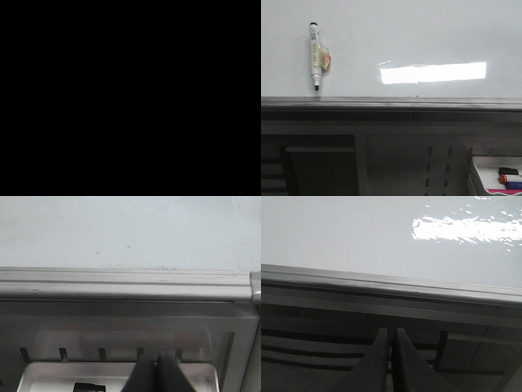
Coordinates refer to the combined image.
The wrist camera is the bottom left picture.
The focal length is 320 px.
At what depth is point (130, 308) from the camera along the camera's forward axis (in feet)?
0.914

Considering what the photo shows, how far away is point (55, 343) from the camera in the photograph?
348 millimetres

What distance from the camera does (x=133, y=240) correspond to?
233 millimetres

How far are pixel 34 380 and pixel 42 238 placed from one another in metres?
0.183

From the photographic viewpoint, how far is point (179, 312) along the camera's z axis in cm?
27.8

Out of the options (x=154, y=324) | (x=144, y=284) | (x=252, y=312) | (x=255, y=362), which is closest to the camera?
(x=144, y=284)

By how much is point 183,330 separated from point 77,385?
0.428 ft

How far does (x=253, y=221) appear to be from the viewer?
0.744 ft

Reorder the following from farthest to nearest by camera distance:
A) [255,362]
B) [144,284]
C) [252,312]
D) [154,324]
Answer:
[255,362], [154,324], [252,312], [144,284]

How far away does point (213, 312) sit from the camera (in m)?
0.276

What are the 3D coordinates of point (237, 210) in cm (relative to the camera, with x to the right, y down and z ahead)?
(7.7, -6.1, 23.0)

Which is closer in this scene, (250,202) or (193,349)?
(250,202)

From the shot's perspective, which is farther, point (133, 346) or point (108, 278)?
point (133, 346)

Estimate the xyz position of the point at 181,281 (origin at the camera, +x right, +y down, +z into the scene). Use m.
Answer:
(0.036, -0.009, 0.223)

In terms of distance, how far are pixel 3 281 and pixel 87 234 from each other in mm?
66

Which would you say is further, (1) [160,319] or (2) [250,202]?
(1) [160,319]

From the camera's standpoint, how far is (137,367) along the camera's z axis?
10.1cm

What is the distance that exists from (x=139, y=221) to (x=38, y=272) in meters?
0.080

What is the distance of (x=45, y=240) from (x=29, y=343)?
0.497 feet

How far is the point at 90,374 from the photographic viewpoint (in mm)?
359

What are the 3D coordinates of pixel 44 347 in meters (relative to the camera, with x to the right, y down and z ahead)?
(-0.090, 0.056, 0.354)

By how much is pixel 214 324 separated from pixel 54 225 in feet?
0.522

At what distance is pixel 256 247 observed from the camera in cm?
22.3
